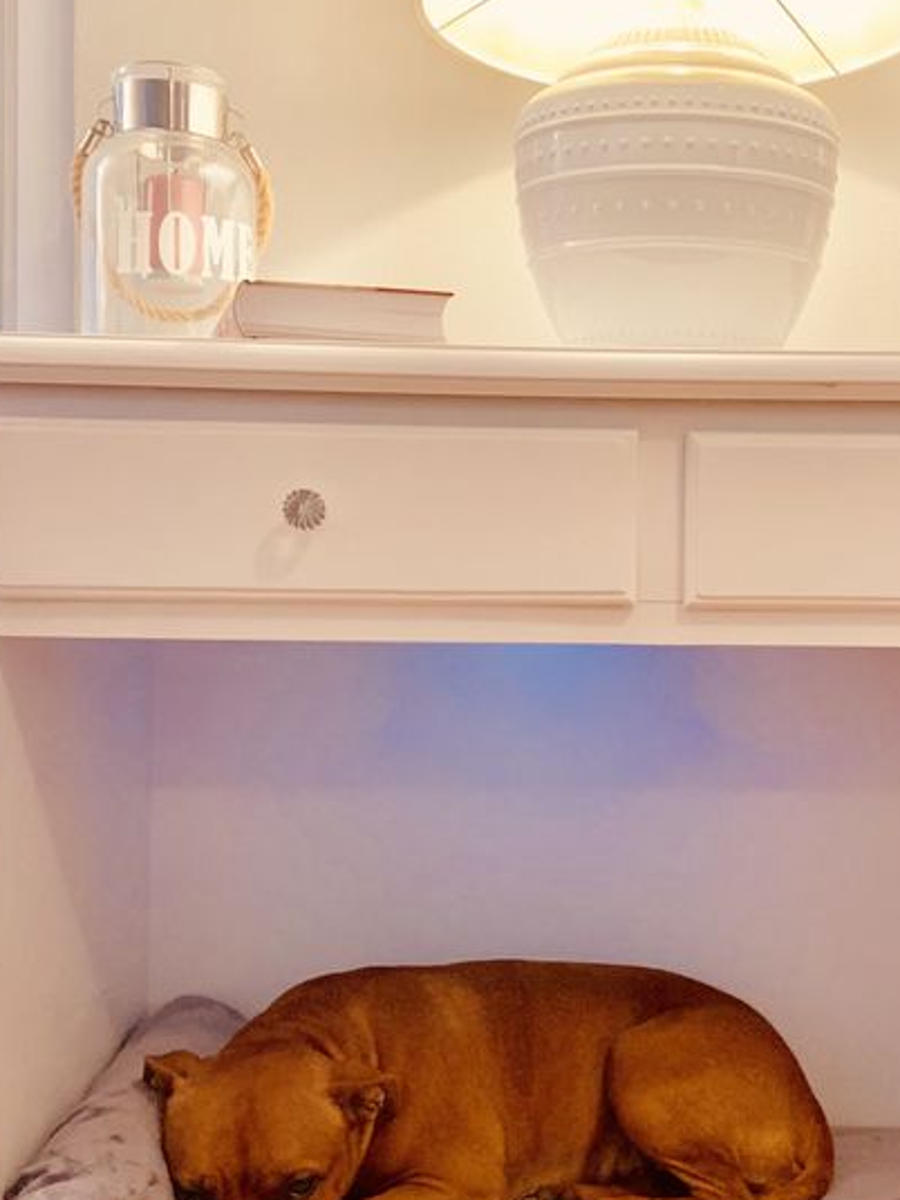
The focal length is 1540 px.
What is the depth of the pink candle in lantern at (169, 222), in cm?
140.2
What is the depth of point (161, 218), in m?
1.403
